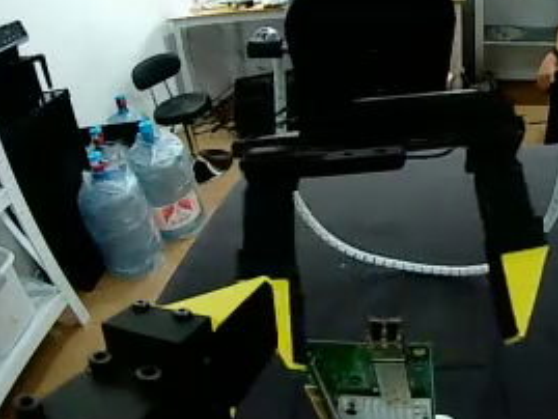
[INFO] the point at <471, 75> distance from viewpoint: 83.0 inches
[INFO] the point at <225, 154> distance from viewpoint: 97.3 inches
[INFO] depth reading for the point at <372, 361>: 7.6 inches
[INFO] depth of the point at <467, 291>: 14.9 inches
